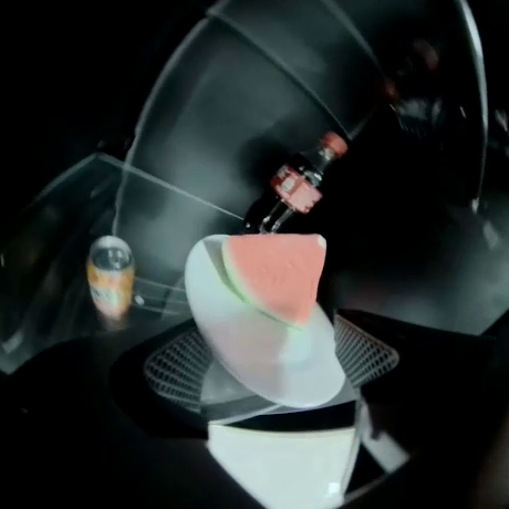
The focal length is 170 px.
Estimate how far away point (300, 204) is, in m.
0.186
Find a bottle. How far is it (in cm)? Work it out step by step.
Pixel: (292, 191)
Opposite edges: (278, 170), (315, 203)
Size in pixels = √((315 - 278)² + (203 - 170)²) = 50 px
True size ≈ 5.7 cm
Distance from the camera = focal length × true size / size in pixels = 170 × 5.7 / 50 = 19.4 cm
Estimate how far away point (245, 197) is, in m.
0.260
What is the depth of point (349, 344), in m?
0.074
